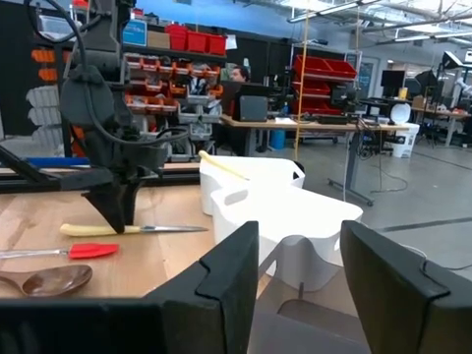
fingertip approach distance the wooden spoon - 18.8 cm
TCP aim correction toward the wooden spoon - Left 24.5 cm and down 17.0 cm
